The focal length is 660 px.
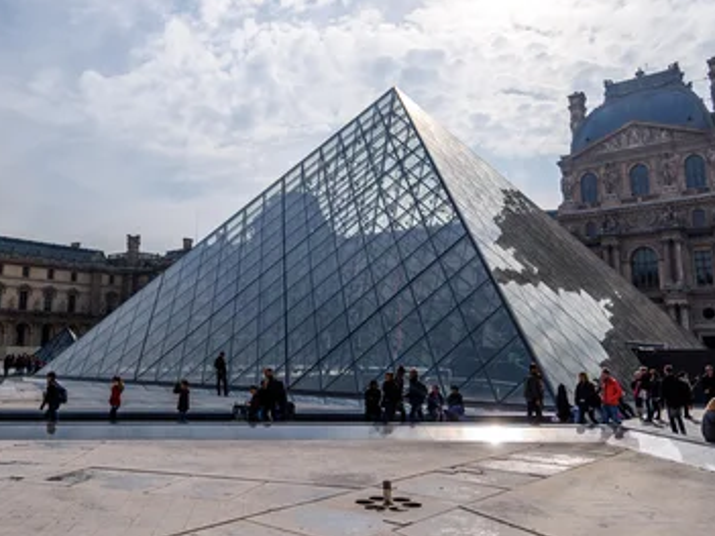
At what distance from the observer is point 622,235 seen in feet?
166

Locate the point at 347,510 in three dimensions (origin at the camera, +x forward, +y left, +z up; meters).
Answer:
(6.20, 0.11, -2.22)

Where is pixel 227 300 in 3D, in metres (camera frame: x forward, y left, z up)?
(22.02, 4.40, -1.09)

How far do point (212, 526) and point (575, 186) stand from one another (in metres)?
53.8

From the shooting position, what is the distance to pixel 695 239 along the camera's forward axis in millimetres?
49428

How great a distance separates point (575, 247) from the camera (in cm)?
2979

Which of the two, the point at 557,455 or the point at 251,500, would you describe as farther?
the point at 557,455

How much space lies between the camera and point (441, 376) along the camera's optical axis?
51.2 ft

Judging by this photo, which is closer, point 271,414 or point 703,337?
point 271,414

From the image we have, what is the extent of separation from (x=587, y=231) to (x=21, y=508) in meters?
52.2

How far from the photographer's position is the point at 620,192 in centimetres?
5295

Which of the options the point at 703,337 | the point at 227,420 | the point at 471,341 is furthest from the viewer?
the point at 703,337

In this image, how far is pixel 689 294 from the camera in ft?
160

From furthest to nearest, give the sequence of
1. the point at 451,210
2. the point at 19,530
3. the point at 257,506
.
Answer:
the point at 451,210, the point at 257,506, the point at 19,530

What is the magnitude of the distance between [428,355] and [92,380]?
13.9 metres

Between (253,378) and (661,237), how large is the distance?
39779 mm

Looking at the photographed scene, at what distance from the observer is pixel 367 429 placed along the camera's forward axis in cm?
1222

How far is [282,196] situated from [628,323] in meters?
13.6

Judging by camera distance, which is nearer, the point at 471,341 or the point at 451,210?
the point at 471,341

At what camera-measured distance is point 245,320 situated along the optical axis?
67.1ft

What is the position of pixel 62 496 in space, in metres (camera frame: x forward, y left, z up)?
(6.51, 2.96, -2.28)

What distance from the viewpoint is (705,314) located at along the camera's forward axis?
4894 centimetres

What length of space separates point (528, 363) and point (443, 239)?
5181 millimetres
